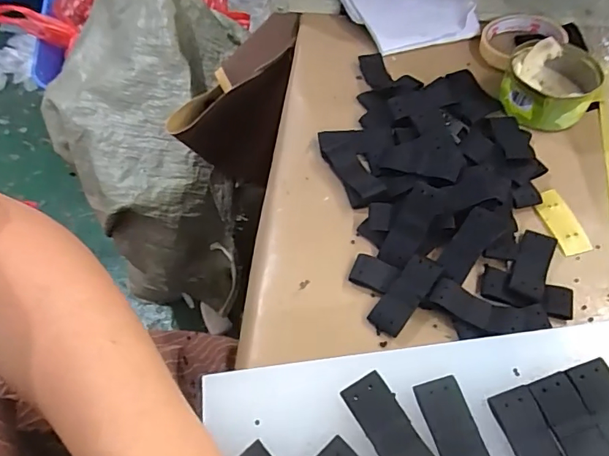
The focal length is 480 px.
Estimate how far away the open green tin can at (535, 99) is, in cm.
46.1
